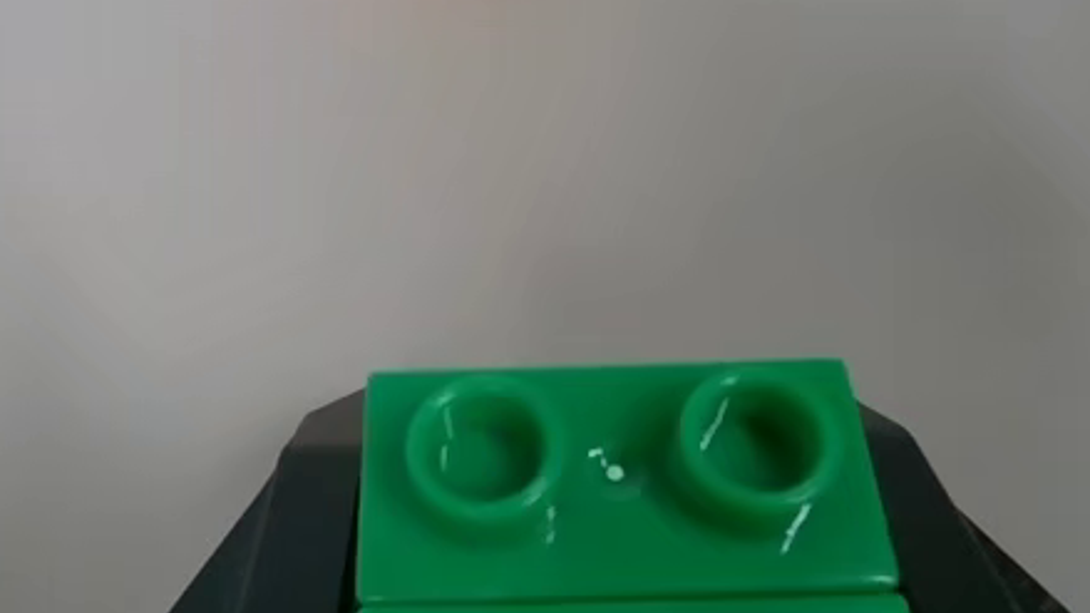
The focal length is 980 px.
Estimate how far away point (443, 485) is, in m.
0.068
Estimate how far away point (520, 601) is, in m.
0.066
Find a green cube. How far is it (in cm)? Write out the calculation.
Pixel: (599, 482)
Opposite edges: (363, 490), (871, 475)
Apparent size = sqrt((871 - 363)^2 + (490 - 475)^2) = 508 px
True size: about 3.7 cm
Depth = focal length * true size / apparent size = 980 * 3.7 / 508 = 7.1 cm
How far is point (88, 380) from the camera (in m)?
0.111
